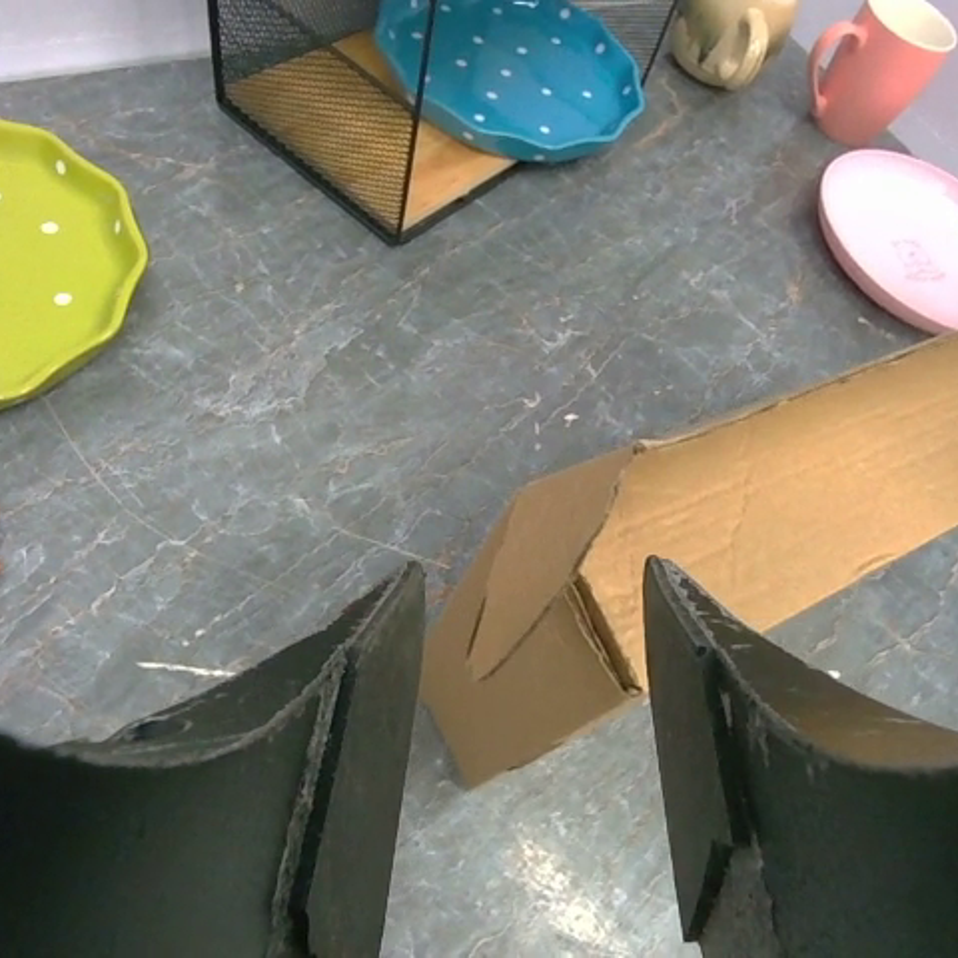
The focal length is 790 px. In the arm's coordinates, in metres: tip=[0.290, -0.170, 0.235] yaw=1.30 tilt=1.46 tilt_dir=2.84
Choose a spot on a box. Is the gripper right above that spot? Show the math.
Box: at (785, 499)
Spot straight below the gripper: (493, 648)
Offset right in the image ≈ 0.086 m
Offset up in the image ≈ 0.055 m
Image right, in the arm's axes = (cos(yaw), sin(yaw)) = (cos(1.30), sin(1.30)) = (0.267, 0.964)
Image up, in the arm's axes = (-sin(yaw), cos(yaw)) = (-0.964, 0.267)
Move = offset right · image right + offset up · image up = 0.086 · (0.267, 0.964) + 0.055 · (-0.964, 0.267) = (-0.030, 0.098) m
Goal = tip + move = (0.290, -0.170) + (-0.030, 0.098) = (0.260, -0.072) m
Length of the move = √((-0.030)² + 0.098²) = 0.102 m
Lined up (within 0.02 m)? 0.102 ≥ 0.02, so no
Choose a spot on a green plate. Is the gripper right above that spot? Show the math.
Green plate: at (18, 244)
Spot straight below the gripper: (493, 648)
Offset right in the image ≈ -0.227 m
Offset up in the image ≈ 0.254 m
Image right, in the arm's axes = (cos(yaw), sin(yaw)) = (cos(1.30), sin(1.30)) = (0.267, 0.964)
Image up, in the arm's axes = (-sin(yaw), cos(yaw)) = (-0.964, 0.267)
Move = offset right · image right + offset up · image up = -0.227 · (0.267, 0.964) + 0.254 · (-0.964, 0.267) = (-0.305, -0.151) m
Goal = tip + move = (0.290, -0.170) + (-0.305, -0.151) = (-0.015, -0.321) m
Length of the move = √((-0.305)² + (-0.151)²) = 0.340 m
Lined up (within 0.02 m)? 0.340 ≥ 0.02, so no
